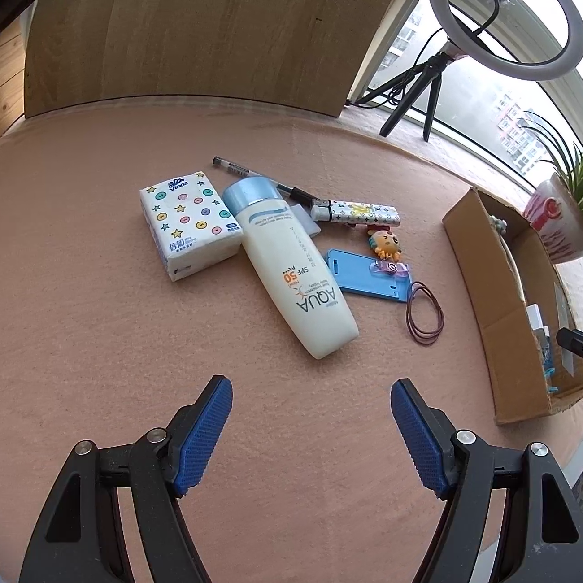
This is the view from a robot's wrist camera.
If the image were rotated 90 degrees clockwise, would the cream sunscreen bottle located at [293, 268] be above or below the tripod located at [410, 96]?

above

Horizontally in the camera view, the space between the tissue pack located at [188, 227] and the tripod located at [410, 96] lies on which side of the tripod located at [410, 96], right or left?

left

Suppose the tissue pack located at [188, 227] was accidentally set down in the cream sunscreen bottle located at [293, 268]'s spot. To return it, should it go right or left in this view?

left

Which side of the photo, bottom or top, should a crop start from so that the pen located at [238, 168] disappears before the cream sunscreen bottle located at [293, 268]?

top

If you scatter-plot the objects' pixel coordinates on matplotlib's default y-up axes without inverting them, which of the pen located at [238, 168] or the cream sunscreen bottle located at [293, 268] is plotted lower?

the pen

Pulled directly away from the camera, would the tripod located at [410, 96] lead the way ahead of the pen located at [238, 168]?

yes

